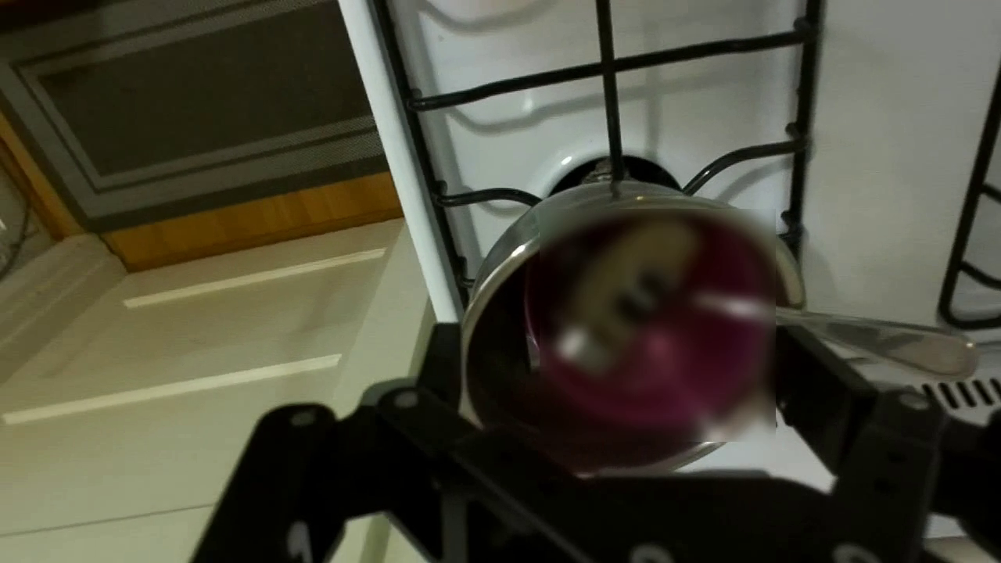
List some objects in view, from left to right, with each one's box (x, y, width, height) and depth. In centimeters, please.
1. white cabinet: [0, 221, 433, 340], 89.9 cm
2. gray rug: [0, 0, 387, 231], 126.0 cm
3. white gas stove: [341, 0, 660, 488], 33.7 cm
4. black stove grate: [372, 0, 451, 304], 29.4 cm
5. pink bowl: [523, 217, 252, 219], 31.1 cm
6. metal spoon: [692, 293, 286, 87], 24.4 cm

